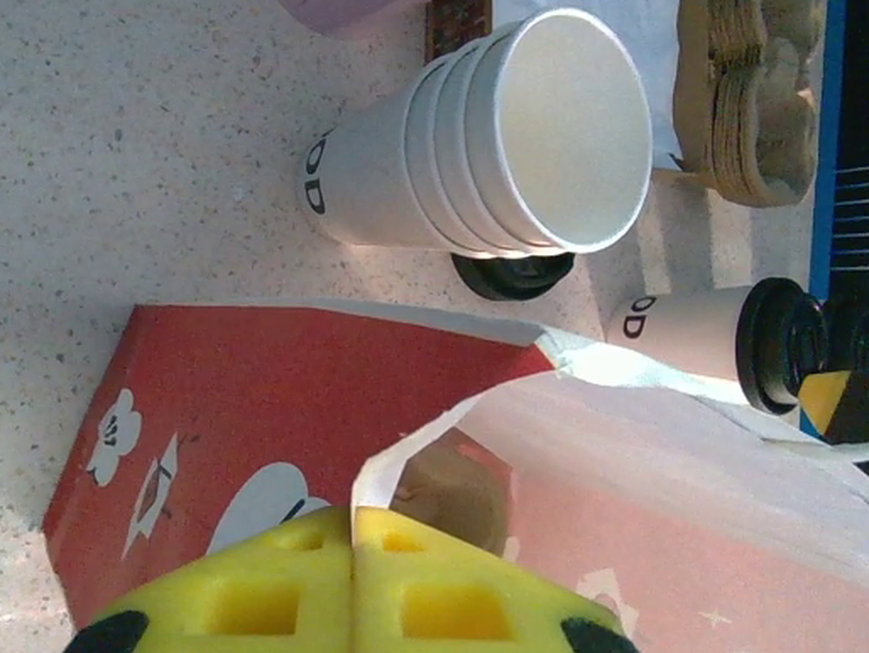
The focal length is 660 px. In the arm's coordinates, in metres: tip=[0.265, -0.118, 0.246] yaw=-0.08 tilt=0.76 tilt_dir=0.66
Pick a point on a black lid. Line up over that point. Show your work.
Black lid: pixel (496, 278)
Going straight down, the gripper lands at: (47, 384)
Offset right in the image ≈ 0.251 m
Offset up in the image ≈ 0.052 m
Image right, in the arm's axes = (cos(yaw), sin(yaw)) = (cos(-0.08), sin(-0.08)) = (0.997, -0.080)
Image up, in the arm's axes = (-sin(yaw), cos(yaw)) = (0.080, 0.997)
Move = offset right * image right + offset up * image up = 0.251 * (0.997, -0.080) + 0.052 * (0.080, 0.997) = (0.254, 0.032) m
Target = tip + move = (0.265, -0.118) + (0.254, 0.032) = (0.519, -0.086) m
Distance to move = sqrt(0.254^2 + 0.032^2) = 0.256 m
Already lined up (within 0.02 m)? 0.256 >= 0.02, so no
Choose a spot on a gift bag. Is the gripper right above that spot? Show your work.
Gift bag: pixel (428, 391)
Going straight down, the gripper lands at: (47, 384)
Offset right in the image ≈ 0.013 m
Offset up in the image ≈ 0.021 m
Image right, in the arm's axes = (cos(yaw), sin(yaw)) = (cos(-0.08), sin(-0.08)) = (0.997, -0.080)
Image up, in the arm's axes = (-sin(yaw), cos(yaw)) = (0.080, 0.997)
Move = offset right * image right + offset up * image up = 0.013 * (0.997, -0.080) + 0.021 * (0.080, 0.997) = (0.015, 0.020) m
Target = tip + move = (0.265, -0.118) + (0.015, 0.020) = (0.280, -0.098) m
Distance to move = sqrt(0.015^2 + 0.020^2) = 0.025 m
Lined up (within 0.02 m)? 0.025 >= 0.02, so no
